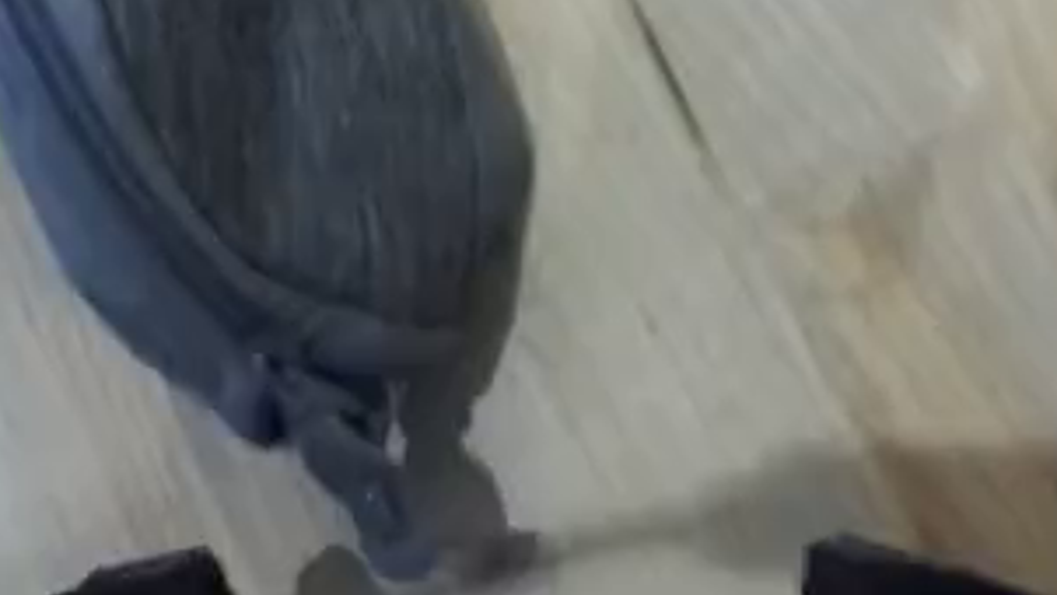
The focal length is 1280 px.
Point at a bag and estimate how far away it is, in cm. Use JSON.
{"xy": [232, 54], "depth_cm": 18.0}
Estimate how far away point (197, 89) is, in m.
0.18
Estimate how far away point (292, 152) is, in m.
0.19
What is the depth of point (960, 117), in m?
0.21
